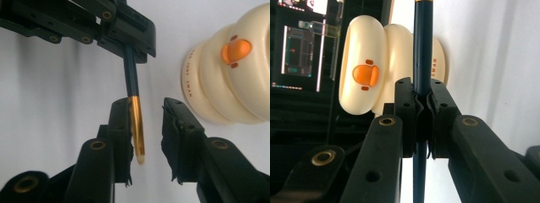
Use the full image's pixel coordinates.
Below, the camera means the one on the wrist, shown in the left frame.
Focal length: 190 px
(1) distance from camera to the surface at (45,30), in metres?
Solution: Approximately 0.124 metres
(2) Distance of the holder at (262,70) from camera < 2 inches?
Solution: Nope
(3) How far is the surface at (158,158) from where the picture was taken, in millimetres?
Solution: Approximately 209 millimetres
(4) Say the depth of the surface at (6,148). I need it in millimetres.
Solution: Approximately 163 millimetres
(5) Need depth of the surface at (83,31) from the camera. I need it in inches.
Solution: Approximately 5.0 inches
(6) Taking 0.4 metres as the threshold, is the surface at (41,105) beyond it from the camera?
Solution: Nope
